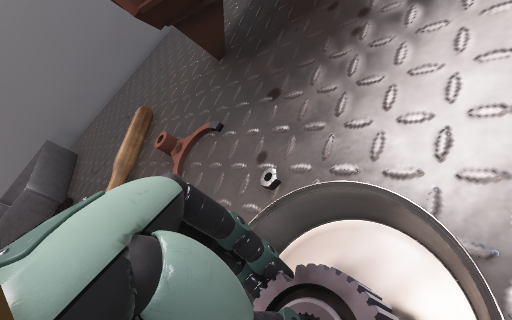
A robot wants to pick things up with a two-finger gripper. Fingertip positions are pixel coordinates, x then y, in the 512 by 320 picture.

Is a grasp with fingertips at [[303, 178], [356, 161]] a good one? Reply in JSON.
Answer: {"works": false, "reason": "misses"}

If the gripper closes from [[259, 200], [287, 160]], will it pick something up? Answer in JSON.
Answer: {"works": true}

